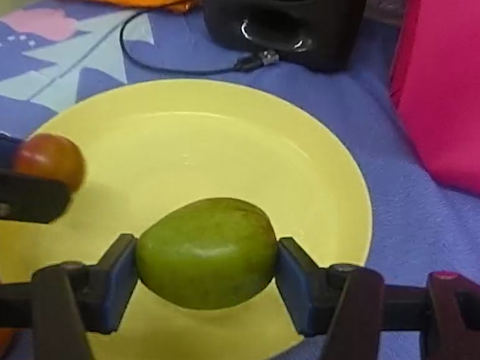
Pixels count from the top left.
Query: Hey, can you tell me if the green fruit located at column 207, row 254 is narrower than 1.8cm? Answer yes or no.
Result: no
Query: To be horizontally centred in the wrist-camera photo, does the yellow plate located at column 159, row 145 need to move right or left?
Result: right
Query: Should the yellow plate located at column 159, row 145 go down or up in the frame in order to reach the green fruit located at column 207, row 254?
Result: down
